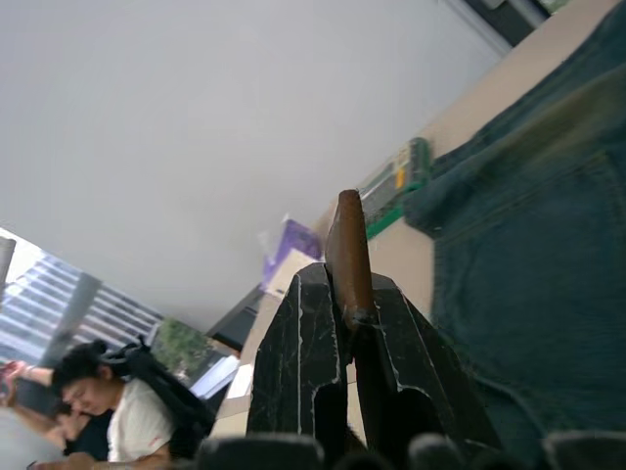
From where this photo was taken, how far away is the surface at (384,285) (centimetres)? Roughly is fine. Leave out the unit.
8
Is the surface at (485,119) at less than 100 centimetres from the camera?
Yes.
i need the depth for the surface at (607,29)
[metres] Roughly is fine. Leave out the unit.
0.31
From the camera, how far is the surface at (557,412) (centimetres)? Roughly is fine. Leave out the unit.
20
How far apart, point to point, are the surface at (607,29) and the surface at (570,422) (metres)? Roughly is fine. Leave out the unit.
0.31
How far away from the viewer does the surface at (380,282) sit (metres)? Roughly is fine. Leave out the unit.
0.08
